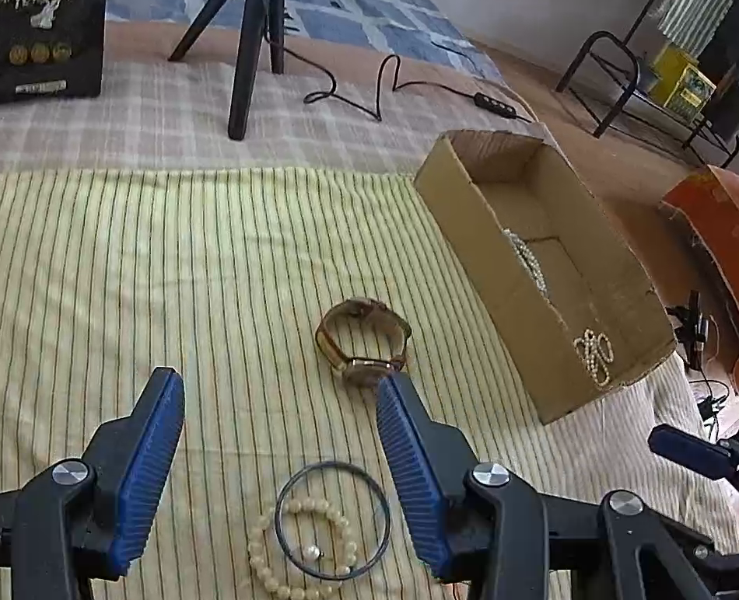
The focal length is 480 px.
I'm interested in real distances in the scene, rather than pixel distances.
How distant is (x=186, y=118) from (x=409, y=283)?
0.238 metres

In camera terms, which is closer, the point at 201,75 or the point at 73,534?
the point at 73,534

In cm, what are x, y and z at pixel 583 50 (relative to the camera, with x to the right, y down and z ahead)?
(96.2, -101.4, 170.1)

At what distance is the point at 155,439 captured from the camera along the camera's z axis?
0.284 feet

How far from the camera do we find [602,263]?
45.2 centimetres

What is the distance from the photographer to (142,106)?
0.362 metres

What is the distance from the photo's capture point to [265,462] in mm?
249

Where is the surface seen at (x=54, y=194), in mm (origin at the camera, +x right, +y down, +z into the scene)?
(-216, -71, 274)

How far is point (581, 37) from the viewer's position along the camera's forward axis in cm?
190.8

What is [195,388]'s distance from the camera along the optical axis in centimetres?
25.4

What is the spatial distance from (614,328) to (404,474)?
0.418 metres

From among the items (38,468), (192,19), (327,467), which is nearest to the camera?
(38,468)

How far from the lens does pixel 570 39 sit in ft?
6.255

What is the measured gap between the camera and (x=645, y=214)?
59.79 inches

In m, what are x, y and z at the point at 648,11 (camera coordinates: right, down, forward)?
(1.200, -1.093, 1.435)

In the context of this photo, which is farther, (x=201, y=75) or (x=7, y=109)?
(x=201, y=75)

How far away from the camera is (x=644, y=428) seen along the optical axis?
1.299 ft

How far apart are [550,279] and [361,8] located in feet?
1.955

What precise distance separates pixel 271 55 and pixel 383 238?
0.243 metres

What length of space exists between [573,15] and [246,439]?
229.7 cm

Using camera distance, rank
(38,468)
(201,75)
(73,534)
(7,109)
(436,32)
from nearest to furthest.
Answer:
(73,534) → (38,468) → (7,109) → (201,75) → (436,32)

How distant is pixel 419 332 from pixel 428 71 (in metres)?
0.437

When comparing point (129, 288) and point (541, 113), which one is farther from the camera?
point (541, 113)
